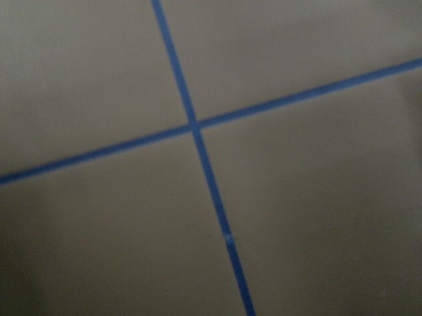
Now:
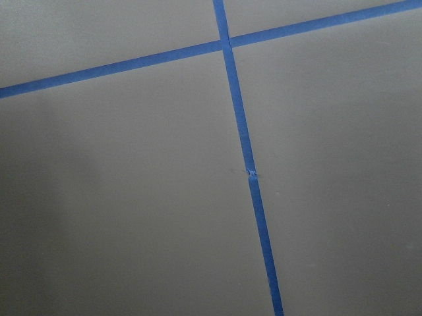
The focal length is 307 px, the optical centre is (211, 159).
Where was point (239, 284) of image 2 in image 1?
out of view
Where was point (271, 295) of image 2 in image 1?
out of view
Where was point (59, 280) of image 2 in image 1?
out of view
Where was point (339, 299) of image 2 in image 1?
out of view
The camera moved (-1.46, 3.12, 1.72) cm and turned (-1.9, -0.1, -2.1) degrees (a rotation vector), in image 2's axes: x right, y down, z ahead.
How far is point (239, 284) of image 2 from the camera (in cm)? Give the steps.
In image 1: out of view, so can't triangulate
Estimated depth ≈ 33.8 cm
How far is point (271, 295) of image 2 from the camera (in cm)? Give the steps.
In image 1: out of view, so can't triangulate
Estimated depth ≈ 33.8 cm
